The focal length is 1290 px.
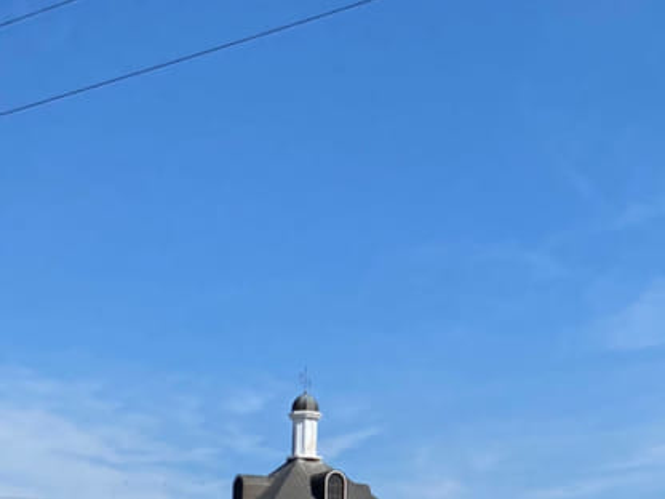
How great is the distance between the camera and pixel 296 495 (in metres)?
38.3

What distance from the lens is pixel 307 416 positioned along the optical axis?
40991 mm

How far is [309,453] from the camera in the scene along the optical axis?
4064cm

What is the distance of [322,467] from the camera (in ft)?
132
